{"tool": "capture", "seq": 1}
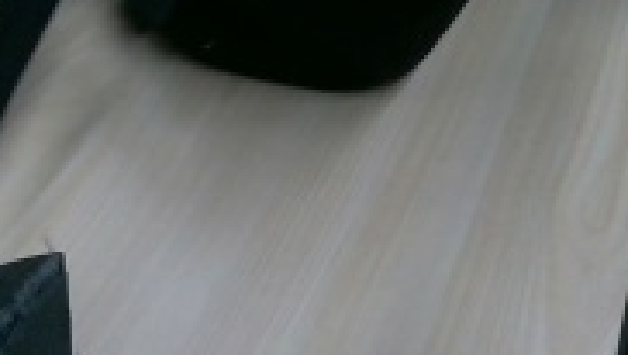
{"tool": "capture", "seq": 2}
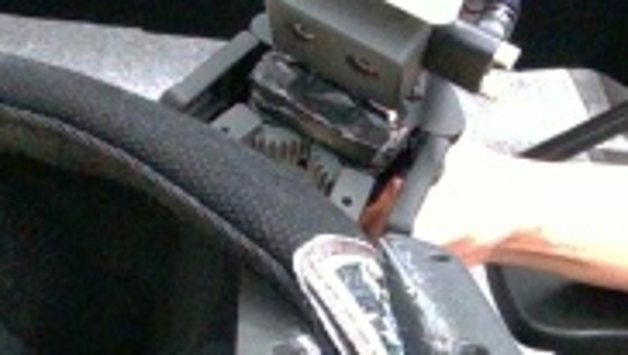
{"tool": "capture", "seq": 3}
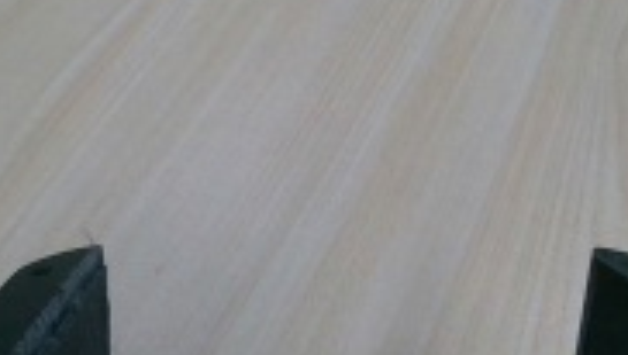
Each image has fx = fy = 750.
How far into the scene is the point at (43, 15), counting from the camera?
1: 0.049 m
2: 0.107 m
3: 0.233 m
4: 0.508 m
3

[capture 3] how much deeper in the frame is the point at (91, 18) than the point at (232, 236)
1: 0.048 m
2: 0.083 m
1

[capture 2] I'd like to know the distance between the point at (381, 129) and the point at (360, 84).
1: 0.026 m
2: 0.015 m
2

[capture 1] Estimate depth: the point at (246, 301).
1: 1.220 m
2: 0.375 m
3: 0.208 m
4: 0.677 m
3

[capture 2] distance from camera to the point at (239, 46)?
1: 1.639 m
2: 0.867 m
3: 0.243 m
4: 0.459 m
3

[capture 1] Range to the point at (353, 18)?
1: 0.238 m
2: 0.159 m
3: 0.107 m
1

